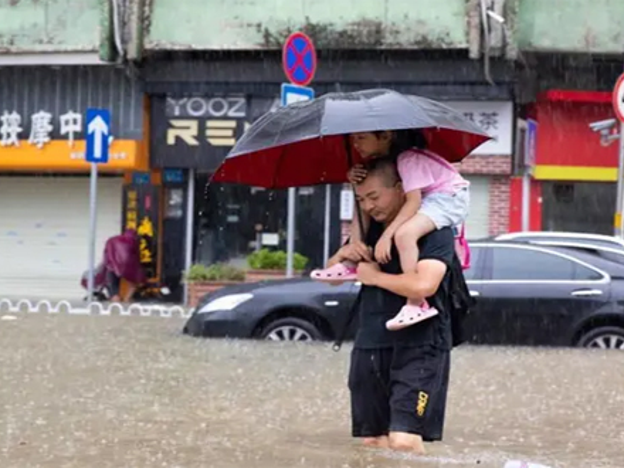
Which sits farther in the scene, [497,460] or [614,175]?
[614,175]

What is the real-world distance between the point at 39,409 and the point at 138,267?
15185mm

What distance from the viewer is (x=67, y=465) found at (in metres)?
6.76

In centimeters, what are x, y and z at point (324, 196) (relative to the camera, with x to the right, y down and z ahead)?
(19, -60, 2398)

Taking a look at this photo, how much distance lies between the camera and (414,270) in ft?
19.1

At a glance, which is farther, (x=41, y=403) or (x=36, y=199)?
(x=36, y=199)

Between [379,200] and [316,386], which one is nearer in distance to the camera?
[379,200]

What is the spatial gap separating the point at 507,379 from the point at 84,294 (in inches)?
526

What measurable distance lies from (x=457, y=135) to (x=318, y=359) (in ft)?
20.2

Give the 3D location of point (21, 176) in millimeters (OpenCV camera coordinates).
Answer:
(-4897, -970, 25370)

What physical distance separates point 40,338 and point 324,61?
33.6 feet

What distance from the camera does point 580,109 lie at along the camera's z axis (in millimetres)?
24832

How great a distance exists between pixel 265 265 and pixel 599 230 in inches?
266

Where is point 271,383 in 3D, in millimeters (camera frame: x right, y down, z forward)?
(-281, 1038, 10429)

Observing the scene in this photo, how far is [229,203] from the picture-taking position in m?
24.6

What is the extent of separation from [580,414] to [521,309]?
474 cm

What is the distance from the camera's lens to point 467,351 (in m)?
13.4

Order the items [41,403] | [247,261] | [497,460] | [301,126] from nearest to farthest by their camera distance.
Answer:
[301,126] < [497,460] < [41,403] < [247,261]

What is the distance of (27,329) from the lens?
1549 centimetres

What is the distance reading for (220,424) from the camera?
26.9 feet

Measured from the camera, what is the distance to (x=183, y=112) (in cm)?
2456

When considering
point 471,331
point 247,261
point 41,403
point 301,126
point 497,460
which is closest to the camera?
point 301,126

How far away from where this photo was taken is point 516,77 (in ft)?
77.4
